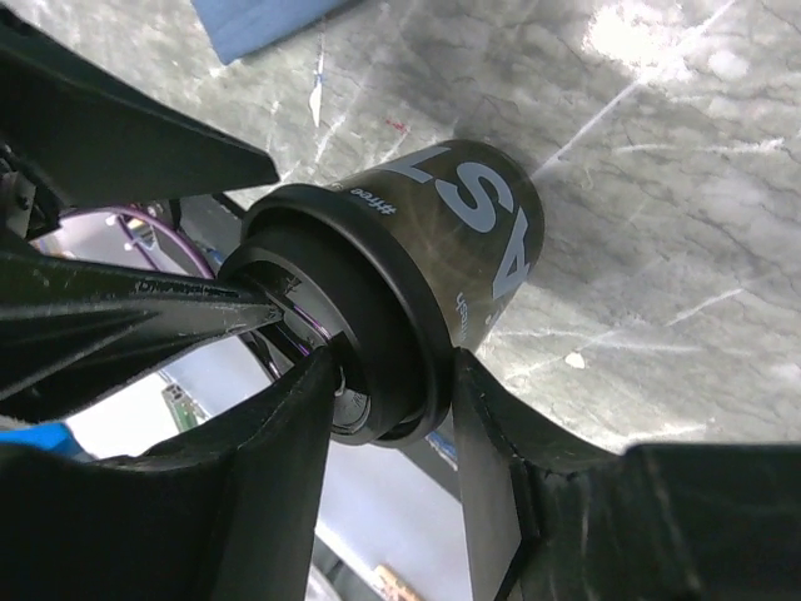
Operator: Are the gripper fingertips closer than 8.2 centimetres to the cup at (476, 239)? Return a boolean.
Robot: true
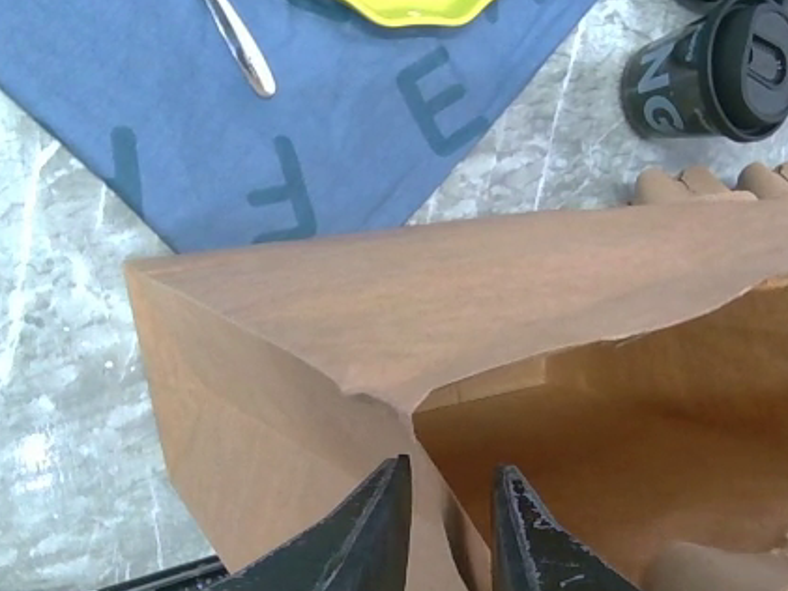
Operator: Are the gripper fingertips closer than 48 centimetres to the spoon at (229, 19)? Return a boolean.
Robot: true
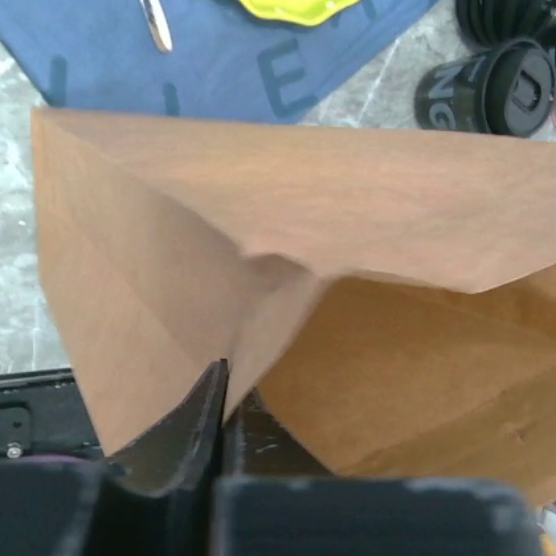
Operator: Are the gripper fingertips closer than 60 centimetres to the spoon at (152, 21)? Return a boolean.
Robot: true
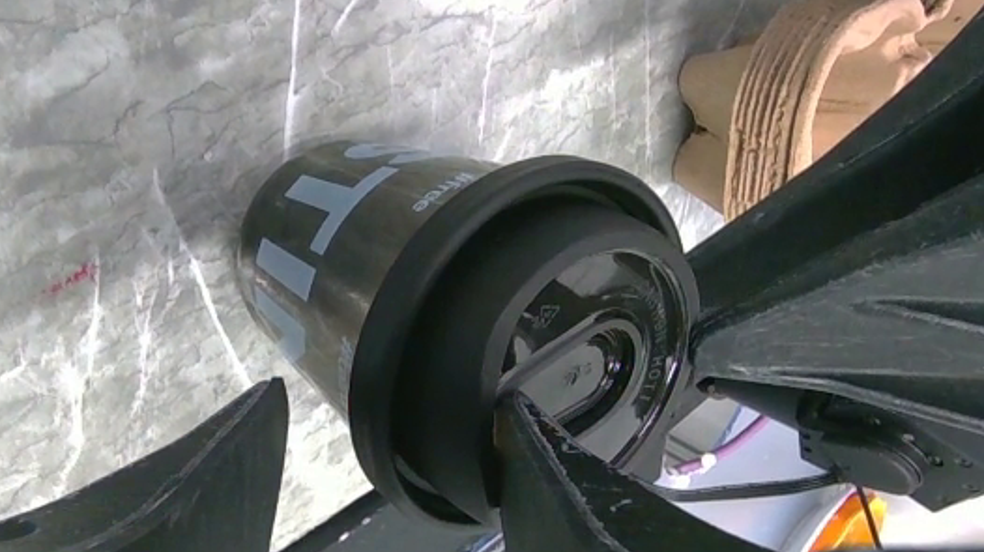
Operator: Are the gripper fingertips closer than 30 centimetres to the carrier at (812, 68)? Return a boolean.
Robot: true
